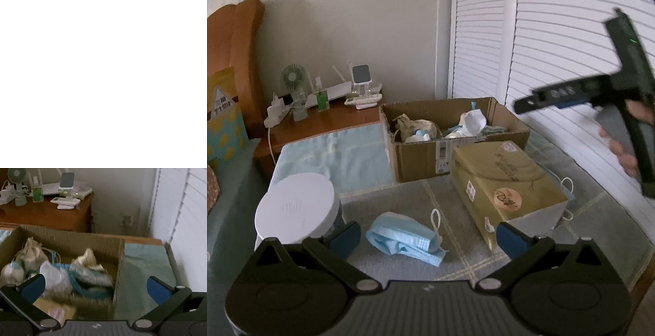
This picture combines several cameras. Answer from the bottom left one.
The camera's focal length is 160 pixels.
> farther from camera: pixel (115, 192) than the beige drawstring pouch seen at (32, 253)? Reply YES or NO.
YES
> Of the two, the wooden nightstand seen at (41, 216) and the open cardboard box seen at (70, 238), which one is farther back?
The wooden nightstand, I'd say.
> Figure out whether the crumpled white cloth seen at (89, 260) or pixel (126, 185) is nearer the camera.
The crumpled white cloth seen at (89, 260).
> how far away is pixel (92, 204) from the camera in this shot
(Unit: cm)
It's roughly 91 cm from the lens.
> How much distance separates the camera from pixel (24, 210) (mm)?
About 644 mm from the camera.
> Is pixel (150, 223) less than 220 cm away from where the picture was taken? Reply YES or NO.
YES
